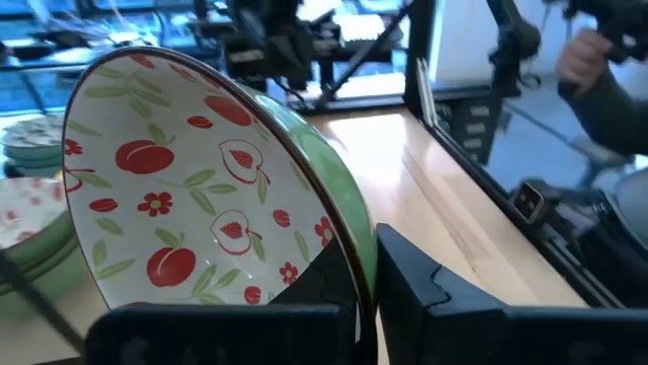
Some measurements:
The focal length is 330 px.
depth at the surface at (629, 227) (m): 0.45
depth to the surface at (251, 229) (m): 0.15
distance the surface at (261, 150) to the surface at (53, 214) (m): 0.30
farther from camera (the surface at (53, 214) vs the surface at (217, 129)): surface at (53, 214)
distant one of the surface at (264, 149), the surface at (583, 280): surface at (583, 280)
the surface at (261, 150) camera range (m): 0.13
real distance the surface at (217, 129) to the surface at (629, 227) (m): 0.57
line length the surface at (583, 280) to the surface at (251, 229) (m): 0.39
